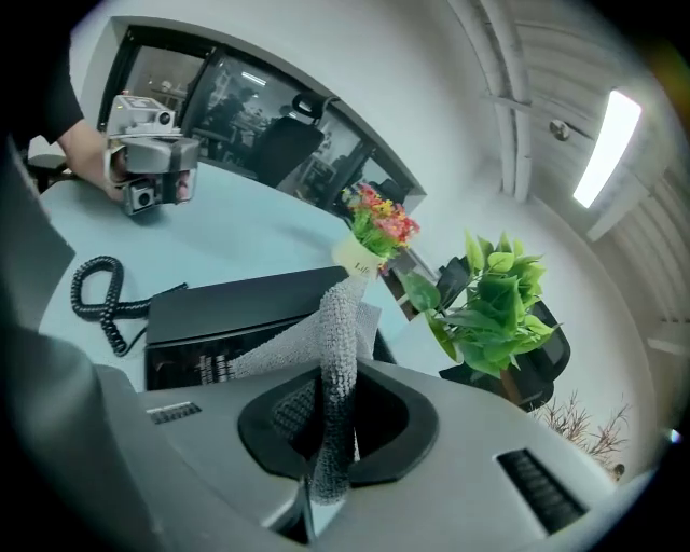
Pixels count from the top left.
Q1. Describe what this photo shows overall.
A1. A fisheye view from a gripper looks over a pale table, with a grey textured cloth in the foreground by a black box. Behind it are a small pot of colourful flowers, a leafy green plant and a coiled black cord. At the left, someone's hand holds another device with cameras on it, in front of windows into another room.

Q2. depth of the grey waffle cloth at <332, 346>
In millimeters, please.
A2. 83 mm

Q3. How far are the surface at <411, 202> and the grey waffle cloth at <332, 346> from each other, in millimeters?
A3. 2915 mm

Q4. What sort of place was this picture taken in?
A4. An indoor office or workspace

Q5. Which is at a greater distance from the camera, the surface at <260, 199> or the surface at <490, 321>?
A5. the surface at <260, 199>

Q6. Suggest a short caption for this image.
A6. Gripper's view of a cloth and tabletop plants

Q7. Calculate the distance from the surface at <361, 126> to the surface at <327, 261>. In millimeters, please.
A7. 1923 mm

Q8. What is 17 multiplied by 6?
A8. 102

